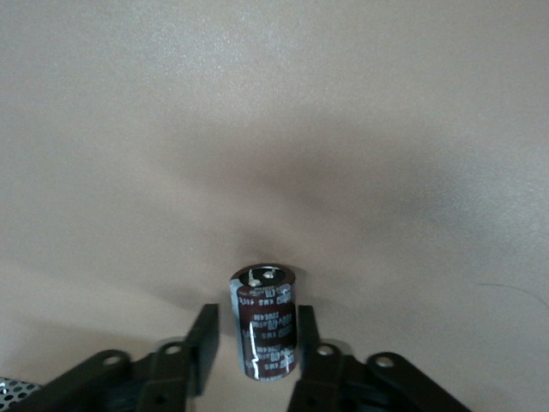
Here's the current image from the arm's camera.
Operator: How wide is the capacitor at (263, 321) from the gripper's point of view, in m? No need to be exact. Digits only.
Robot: 0.03
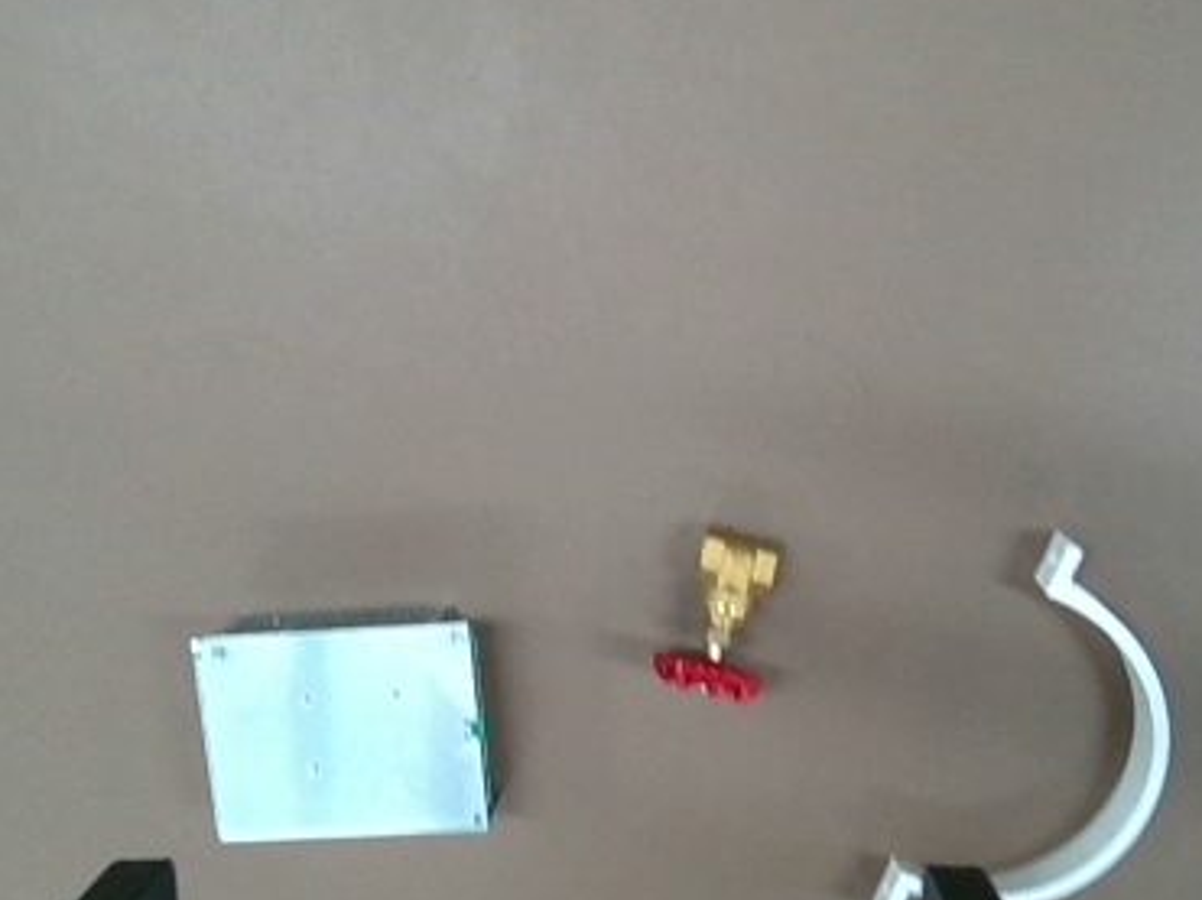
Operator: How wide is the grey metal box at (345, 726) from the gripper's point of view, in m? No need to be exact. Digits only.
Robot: 0.14
